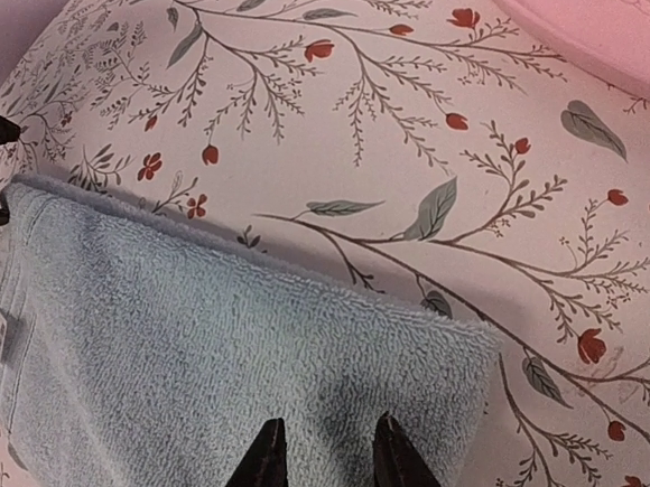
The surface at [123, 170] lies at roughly 18.9 cm from the camera.
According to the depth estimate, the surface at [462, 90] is 14.3 cm from the camera.
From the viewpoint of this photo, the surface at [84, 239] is 14.9 cm away.
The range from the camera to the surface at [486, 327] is 10.7 cm.
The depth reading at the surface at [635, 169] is 11.1 cm.
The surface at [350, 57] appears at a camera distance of 16.6 cm.
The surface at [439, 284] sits 12.3 cm from the camera.
